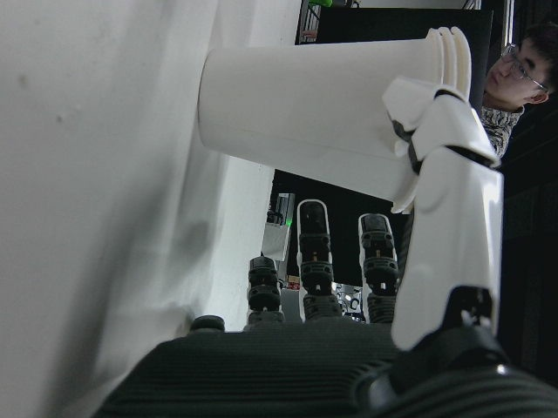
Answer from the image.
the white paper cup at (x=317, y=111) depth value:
17.8 centimeters
